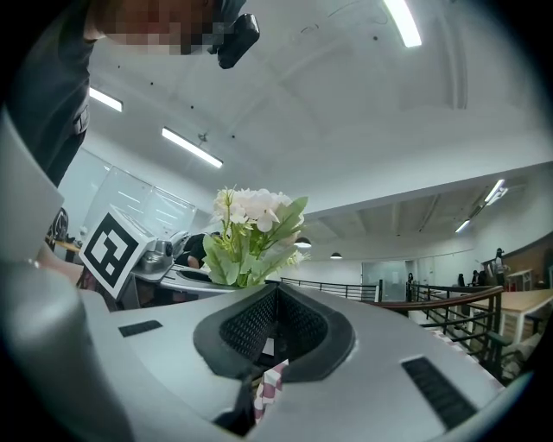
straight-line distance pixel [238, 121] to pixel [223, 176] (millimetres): 1817
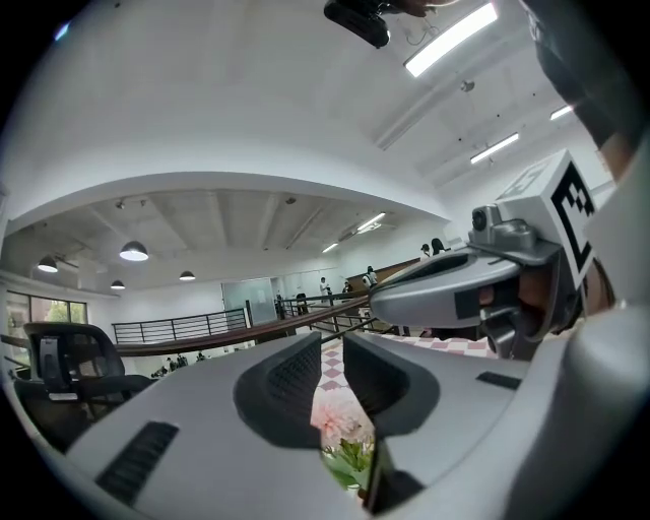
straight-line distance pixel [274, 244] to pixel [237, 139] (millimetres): 5537
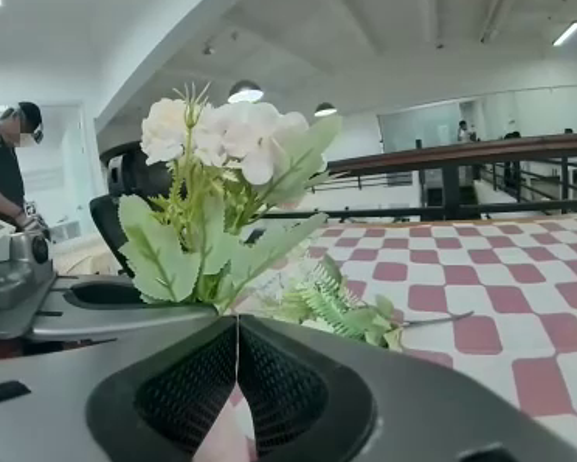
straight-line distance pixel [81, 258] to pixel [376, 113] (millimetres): 7119
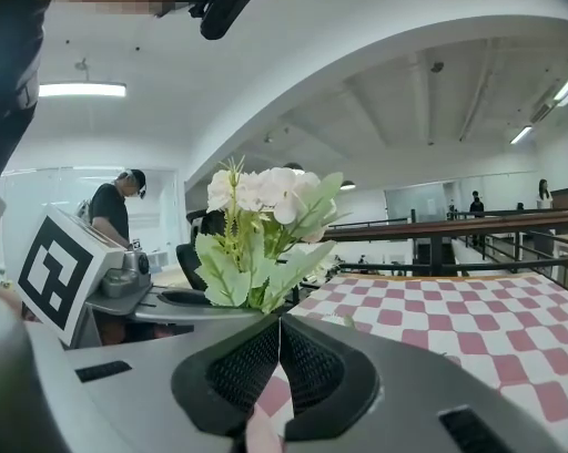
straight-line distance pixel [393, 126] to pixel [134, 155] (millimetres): 6235
